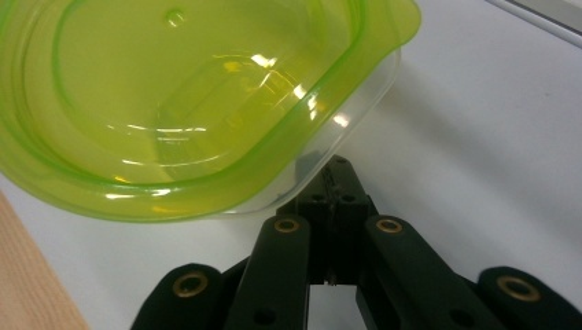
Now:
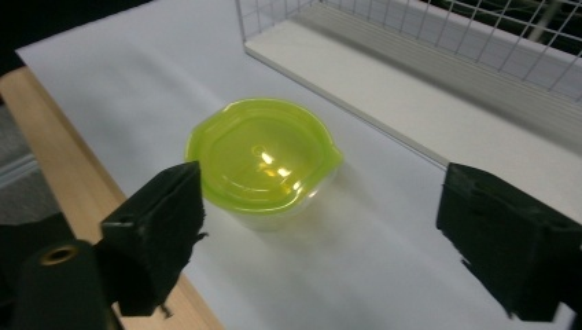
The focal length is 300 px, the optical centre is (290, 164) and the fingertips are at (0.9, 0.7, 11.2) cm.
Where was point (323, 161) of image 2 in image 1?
[353, 37]
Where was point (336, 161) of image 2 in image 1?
[395, 35]
